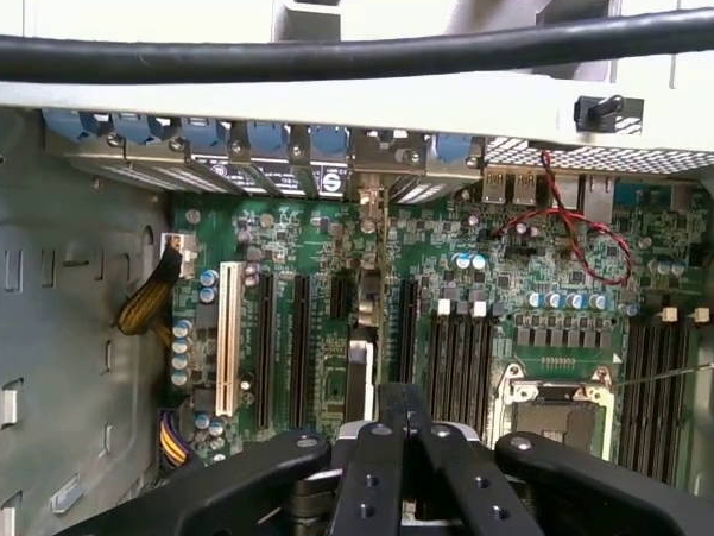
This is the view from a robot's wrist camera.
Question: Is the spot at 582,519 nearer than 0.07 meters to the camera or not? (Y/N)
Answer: N

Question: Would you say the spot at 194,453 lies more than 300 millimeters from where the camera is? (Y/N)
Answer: N

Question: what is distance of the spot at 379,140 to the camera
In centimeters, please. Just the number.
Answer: 16.1

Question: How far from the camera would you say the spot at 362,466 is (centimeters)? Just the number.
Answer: 9.4

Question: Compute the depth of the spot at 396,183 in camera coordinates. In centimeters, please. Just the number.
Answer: 18.8

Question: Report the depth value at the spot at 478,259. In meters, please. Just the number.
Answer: 0.268

